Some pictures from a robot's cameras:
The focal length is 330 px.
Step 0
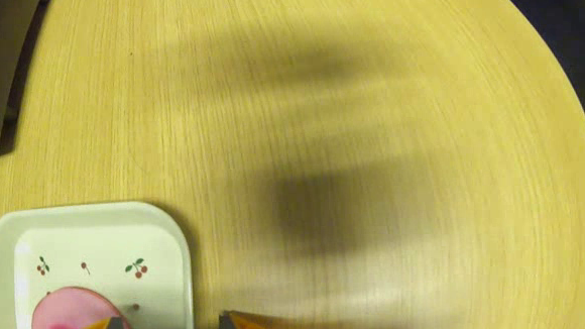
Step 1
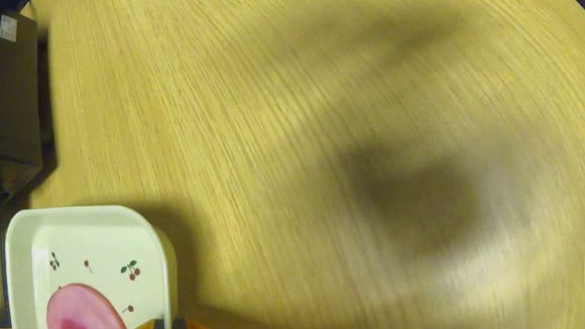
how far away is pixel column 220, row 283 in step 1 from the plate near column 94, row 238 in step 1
Approx. 8.2 cm.
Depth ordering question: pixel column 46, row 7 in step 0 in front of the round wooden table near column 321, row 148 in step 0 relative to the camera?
No.
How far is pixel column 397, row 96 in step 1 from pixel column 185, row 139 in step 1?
Approx. 12.3 cm.
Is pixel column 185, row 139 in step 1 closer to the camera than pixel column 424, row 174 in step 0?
No.
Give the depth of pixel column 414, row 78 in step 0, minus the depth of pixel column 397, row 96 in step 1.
2.6 cm.
